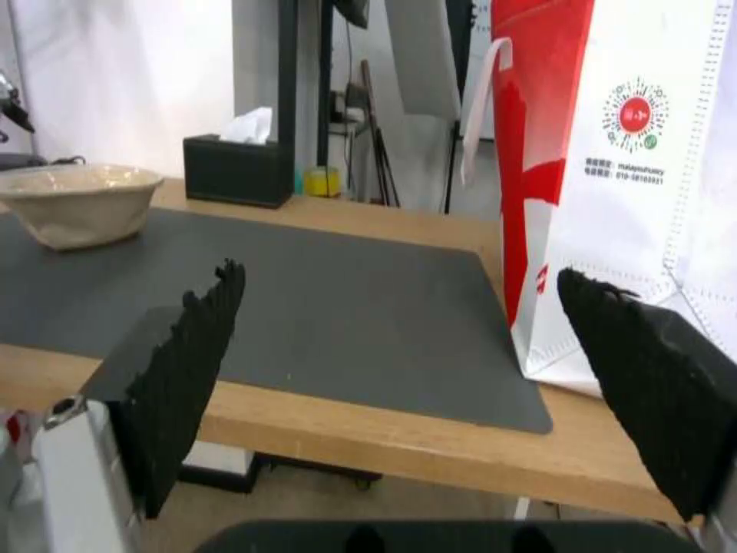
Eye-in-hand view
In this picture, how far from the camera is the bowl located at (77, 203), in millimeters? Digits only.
468
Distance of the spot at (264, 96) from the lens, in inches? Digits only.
40.3
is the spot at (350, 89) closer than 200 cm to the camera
no
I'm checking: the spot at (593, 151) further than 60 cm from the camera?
no
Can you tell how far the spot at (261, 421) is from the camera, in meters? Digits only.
0.300
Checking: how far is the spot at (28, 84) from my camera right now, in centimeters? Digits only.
90.6
